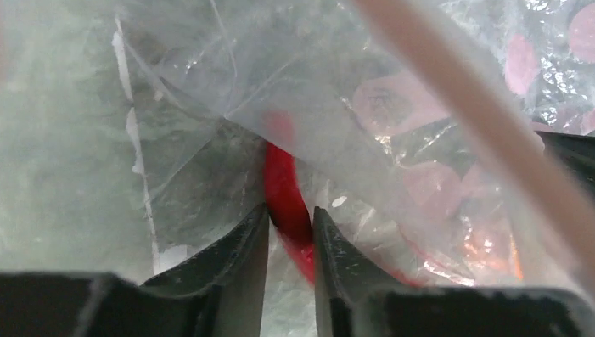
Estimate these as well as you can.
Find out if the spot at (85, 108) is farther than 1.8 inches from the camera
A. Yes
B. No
A

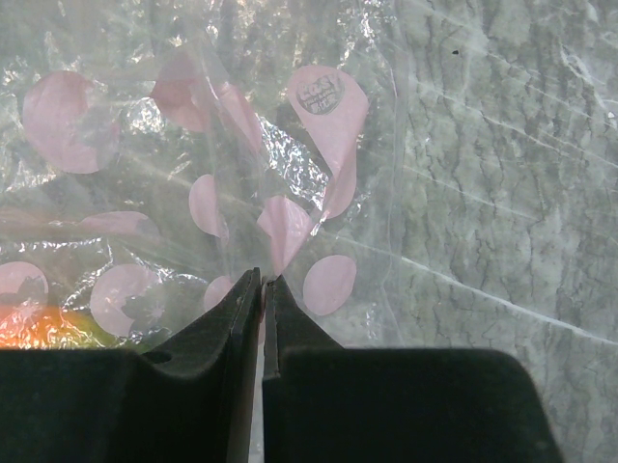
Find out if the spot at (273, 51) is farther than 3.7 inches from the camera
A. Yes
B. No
A

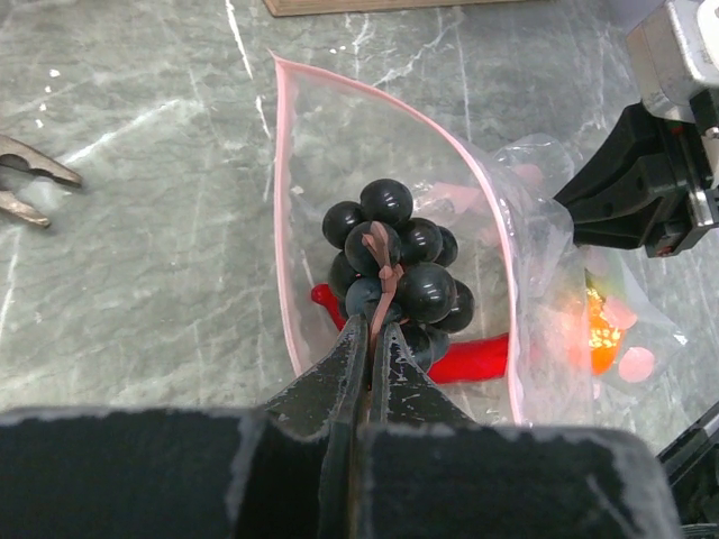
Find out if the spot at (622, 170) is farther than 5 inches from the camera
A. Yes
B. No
A

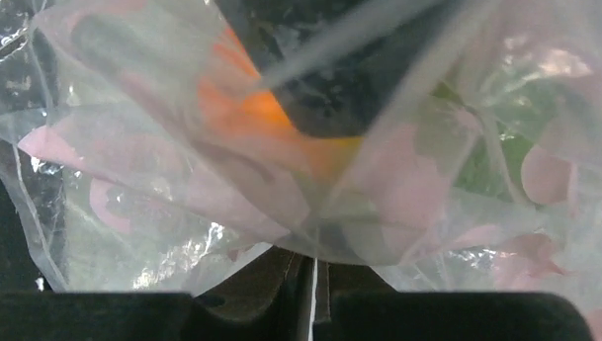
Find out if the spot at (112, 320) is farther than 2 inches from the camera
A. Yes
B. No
B

